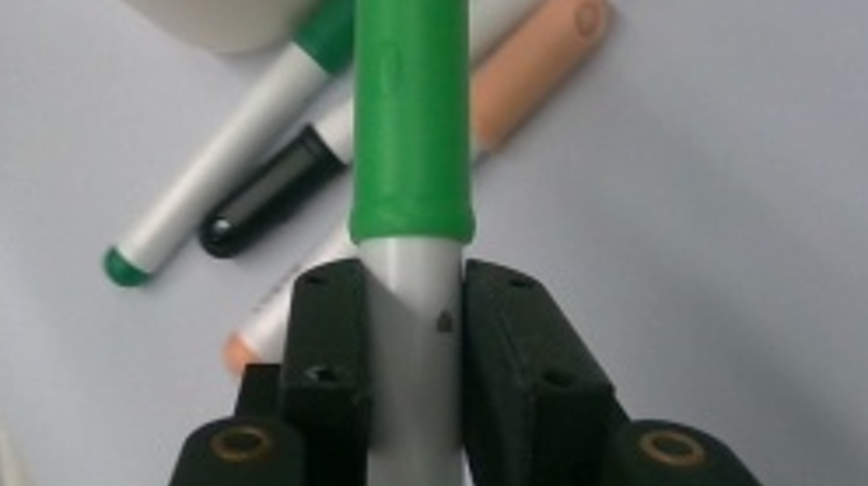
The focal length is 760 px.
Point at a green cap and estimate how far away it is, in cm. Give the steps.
Location: (407, 92)
Edges: (358, 80), (467, 80)
Span in pixels = 467 - 358 = 109 px
True span ≈ 1.5 cm
Distance = focal length × true span / span in pixels = 760 × 1.5 / 109 = 10.5 cm
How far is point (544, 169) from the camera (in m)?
0.20
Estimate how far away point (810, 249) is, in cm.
16.9
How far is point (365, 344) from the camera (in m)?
0.09
